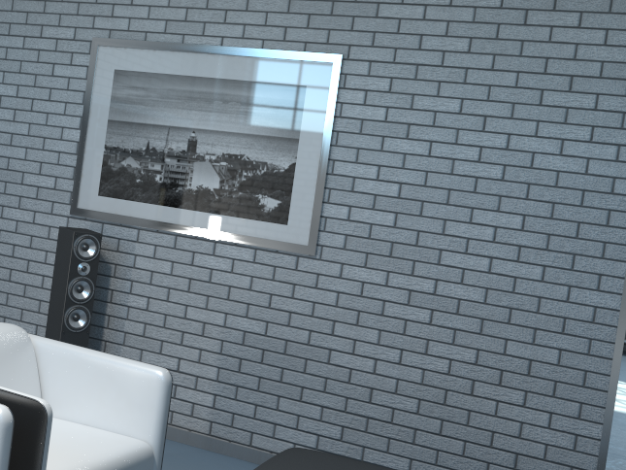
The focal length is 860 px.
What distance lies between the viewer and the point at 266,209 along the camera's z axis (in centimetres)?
441

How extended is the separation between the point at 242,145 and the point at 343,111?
56 centimetres

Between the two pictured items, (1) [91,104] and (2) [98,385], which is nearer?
(2) [98,385]

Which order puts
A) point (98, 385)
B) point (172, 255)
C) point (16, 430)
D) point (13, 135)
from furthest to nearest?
point (13, 135)
point (172, 255)
point (98, 385)
point (16, 430)

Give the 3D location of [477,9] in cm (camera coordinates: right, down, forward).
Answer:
(77, -106, 406)

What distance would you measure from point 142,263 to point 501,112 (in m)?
2.05

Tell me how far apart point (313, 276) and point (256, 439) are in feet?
2.94

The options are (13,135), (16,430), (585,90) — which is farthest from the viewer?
(13,135)

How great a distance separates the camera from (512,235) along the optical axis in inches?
158

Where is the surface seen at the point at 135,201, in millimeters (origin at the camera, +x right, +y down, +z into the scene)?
(-973, -183, 4666)

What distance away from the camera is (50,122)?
487cm

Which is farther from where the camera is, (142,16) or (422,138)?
(142,16)

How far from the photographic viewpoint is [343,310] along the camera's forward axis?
14.1 ft

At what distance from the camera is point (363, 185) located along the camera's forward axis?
4.25 m

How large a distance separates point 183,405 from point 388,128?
1.81 m

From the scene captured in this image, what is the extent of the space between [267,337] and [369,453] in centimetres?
76

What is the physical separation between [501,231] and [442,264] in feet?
1.03

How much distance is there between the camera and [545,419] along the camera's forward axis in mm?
3967

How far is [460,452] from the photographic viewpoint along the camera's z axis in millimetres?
4096

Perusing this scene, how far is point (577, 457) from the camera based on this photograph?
3.92m

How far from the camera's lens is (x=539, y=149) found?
397 cm

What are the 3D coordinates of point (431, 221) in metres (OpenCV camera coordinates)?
(0.56, -0.06, 4.13)

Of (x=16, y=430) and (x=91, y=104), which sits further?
(x=91, y=104)
